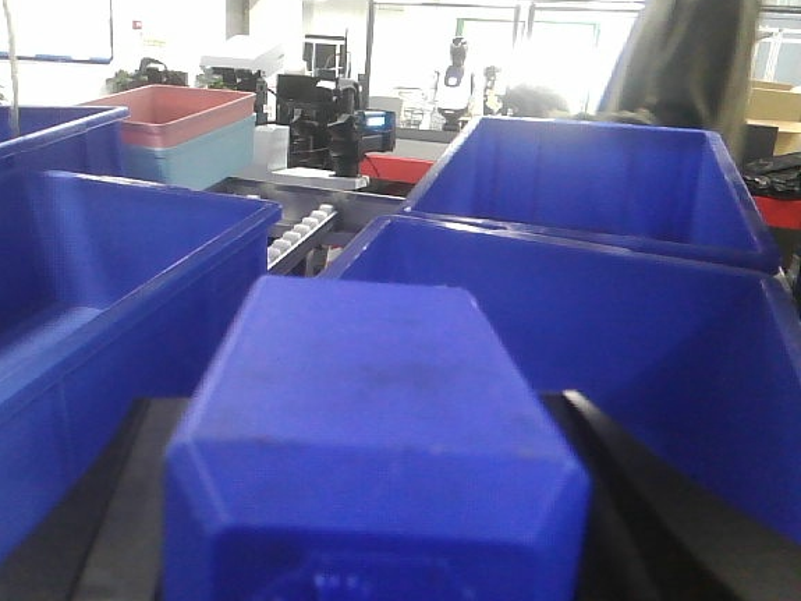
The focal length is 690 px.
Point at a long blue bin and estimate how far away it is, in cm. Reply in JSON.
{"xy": [654, 190], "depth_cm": 104.8}
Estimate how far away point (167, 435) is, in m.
0.098
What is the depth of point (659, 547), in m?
0.078
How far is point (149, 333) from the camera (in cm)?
53.5
